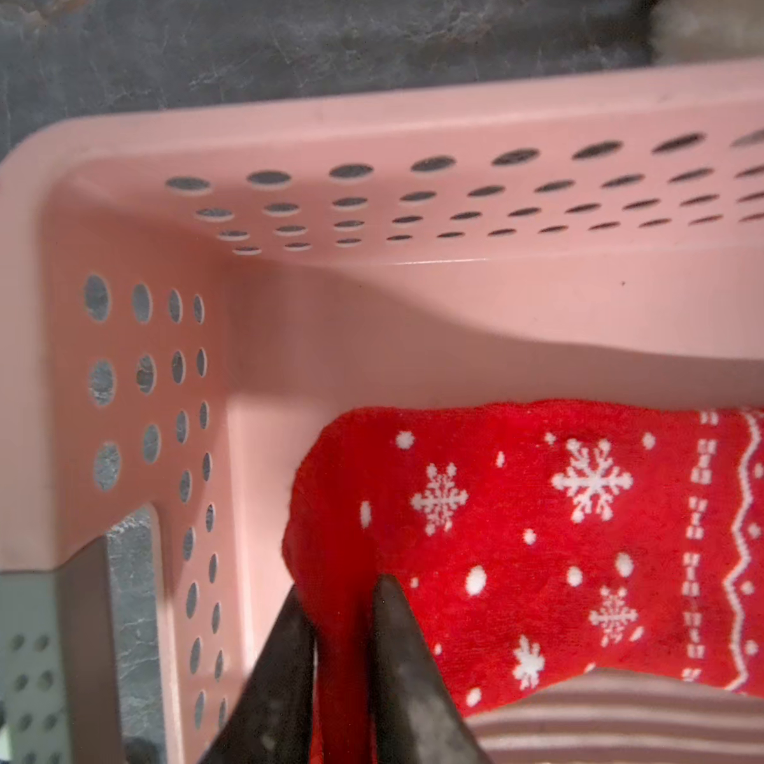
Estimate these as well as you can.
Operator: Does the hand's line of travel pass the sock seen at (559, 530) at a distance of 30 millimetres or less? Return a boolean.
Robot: False
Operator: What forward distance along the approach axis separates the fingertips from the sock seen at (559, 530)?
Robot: 0.031 metres.
